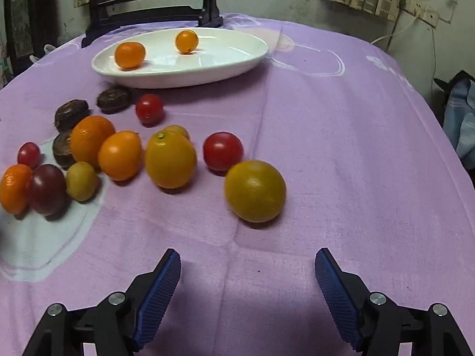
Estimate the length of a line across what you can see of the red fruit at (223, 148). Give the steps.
True size ≈ 2.9 cm
Edges: (205, 162), (238, 139)
Apparent size = sqrt((238 - 205)^2 + (162 - 139)^2) = 40 px
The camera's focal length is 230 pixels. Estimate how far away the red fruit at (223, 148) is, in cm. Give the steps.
Depth = focal length * true size / apparent size = 230 * 2.9 / 40 = 16.7 cm
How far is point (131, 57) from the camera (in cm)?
25.1
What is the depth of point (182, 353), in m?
0.10
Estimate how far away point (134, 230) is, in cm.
14.1
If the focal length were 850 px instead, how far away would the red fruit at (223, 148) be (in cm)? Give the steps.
Depth = focal length * true size / apparent size = 850 * 2.9 / 40 = 61.6 cm
